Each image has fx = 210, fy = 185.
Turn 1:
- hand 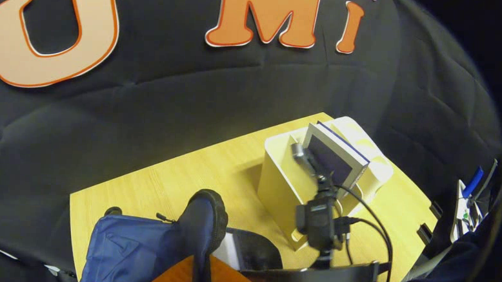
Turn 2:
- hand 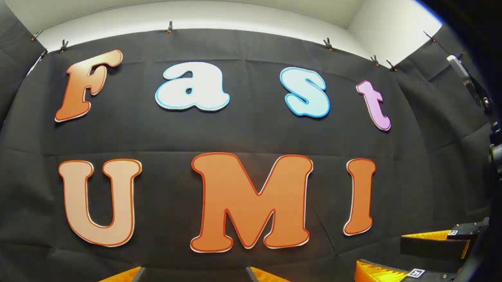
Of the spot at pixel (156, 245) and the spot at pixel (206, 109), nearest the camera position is the spot at pixel (156, 245).
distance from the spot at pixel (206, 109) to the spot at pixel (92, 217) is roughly 552 mm
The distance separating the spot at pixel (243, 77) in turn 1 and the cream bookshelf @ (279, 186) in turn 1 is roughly 336 mm.
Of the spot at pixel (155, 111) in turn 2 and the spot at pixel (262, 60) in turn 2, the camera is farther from the spot at pixel (262, 60) in turn 2.
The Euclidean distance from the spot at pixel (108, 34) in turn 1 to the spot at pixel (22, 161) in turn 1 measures 428 mm.
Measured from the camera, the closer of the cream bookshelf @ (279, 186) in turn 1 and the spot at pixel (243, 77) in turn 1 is the cream bookshelf @ (279, 186) in turn 1.
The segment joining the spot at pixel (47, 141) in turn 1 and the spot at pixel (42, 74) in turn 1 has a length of 207 mm.
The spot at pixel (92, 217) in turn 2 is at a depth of 458 mm.
